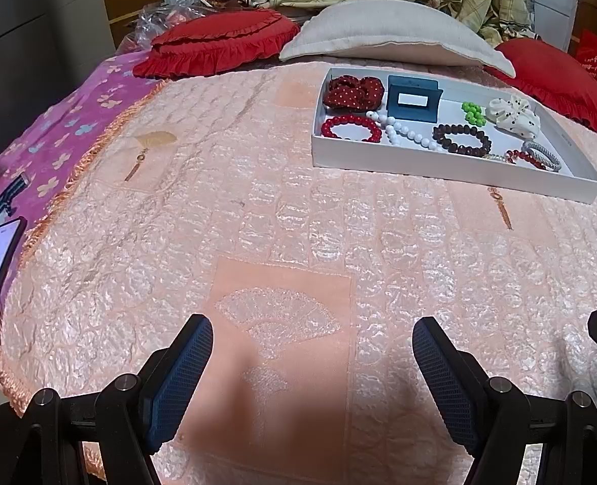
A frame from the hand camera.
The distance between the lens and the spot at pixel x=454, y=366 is 0.077 meters.
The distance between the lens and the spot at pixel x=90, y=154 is 0.355 meters.
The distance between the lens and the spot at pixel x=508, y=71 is 0.395 meters.
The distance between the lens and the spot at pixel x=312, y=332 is 0.182 meters.
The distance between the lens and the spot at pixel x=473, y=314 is 0.180 meters.
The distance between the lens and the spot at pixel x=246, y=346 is 0.178 meters.
